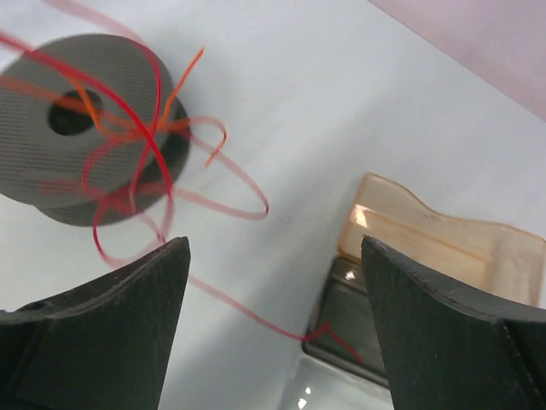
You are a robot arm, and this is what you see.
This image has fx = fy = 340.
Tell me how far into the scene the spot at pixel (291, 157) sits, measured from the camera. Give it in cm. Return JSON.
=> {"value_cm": 37.9}
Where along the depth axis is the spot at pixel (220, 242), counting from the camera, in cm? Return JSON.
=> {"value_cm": 34.6}
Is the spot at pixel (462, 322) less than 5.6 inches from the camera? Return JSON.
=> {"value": true}
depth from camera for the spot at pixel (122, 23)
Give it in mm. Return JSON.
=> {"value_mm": 454}
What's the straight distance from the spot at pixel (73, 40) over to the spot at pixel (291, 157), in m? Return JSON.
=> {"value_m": 0.269}
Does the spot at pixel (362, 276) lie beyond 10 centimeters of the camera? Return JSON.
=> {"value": true}
